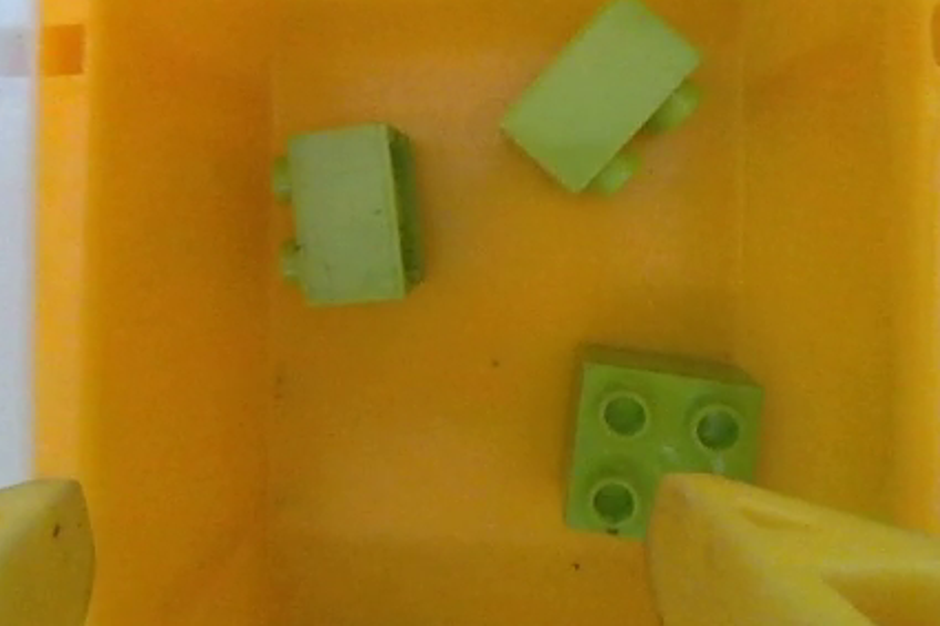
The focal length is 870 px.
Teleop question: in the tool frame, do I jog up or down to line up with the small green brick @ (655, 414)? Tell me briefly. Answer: The gripper should go down.
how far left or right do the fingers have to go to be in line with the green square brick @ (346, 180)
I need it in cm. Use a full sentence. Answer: The side-to-side move that centers the gripper on the green square brick @ (346, 180) is 0.3 centimetres left.
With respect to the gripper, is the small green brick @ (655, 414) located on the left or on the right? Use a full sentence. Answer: Compared with the jaws, the small green brick @ (655, 414) is off to the right.
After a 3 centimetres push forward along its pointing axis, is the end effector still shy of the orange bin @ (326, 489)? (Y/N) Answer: Y.
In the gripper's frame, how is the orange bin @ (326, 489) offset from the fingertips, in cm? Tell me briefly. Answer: Go 0.8 centimetres left, 6.9 centimetres down and 7.4 centimetres forward.
